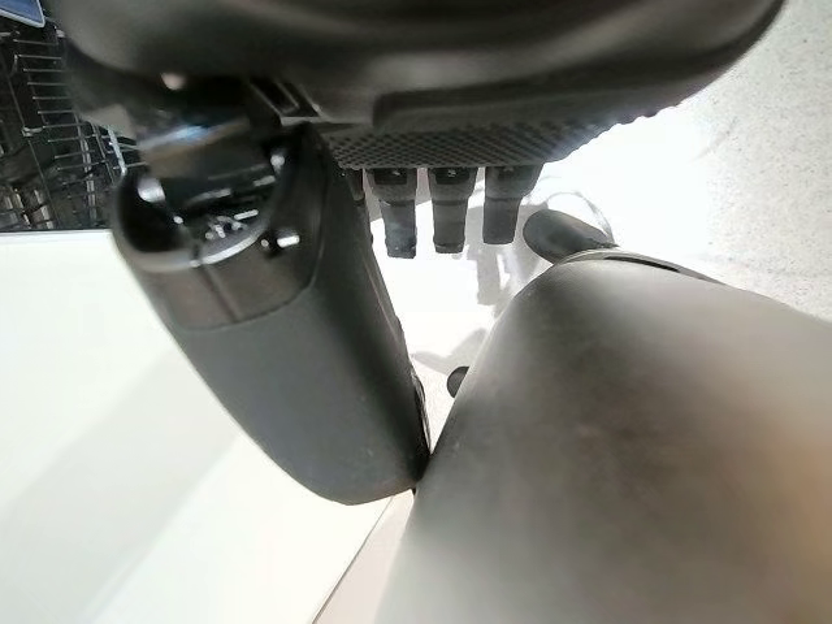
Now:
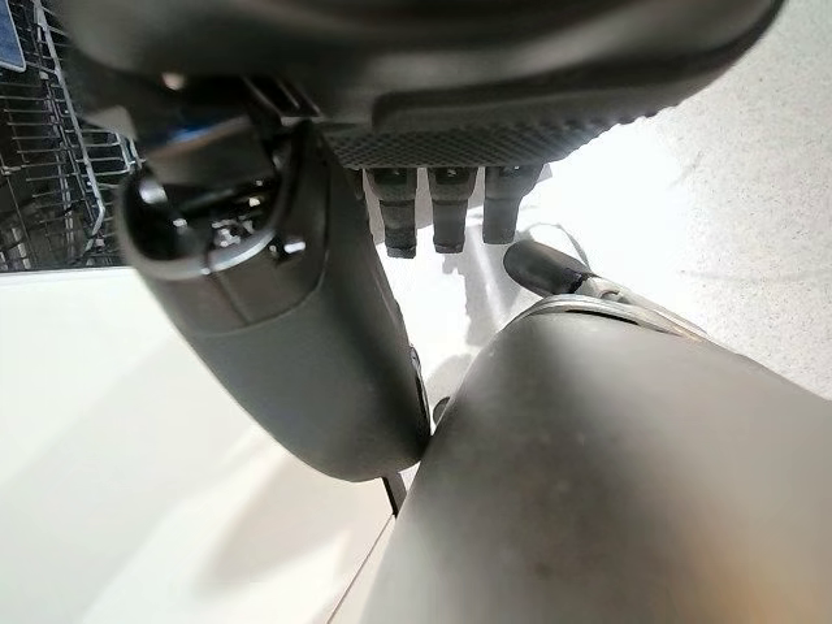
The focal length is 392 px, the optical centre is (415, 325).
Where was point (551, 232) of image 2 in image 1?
[571, 200]
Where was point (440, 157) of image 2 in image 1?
on the gripper
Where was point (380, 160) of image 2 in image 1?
on the gripper
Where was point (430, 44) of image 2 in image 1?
on the gripper
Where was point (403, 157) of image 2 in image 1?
on the gripper
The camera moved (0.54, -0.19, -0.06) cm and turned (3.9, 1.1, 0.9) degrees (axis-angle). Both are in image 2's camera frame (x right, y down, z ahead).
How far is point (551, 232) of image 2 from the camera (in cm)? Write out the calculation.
Match in image 1: (571, 200)
Lens distortion: small
Without the rotation = (571, 200) rotated by (-3.9, -1.1, -0.9) degrees = (558, 227)
Parallax in x = 558 - 551 = 7 px, too small to triangulate
Depth ~ 60.4 cm
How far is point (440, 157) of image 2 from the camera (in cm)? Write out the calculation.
Match in image 1: it moves with the camera, so can't triangulate
Depth ~ 7.7 cm
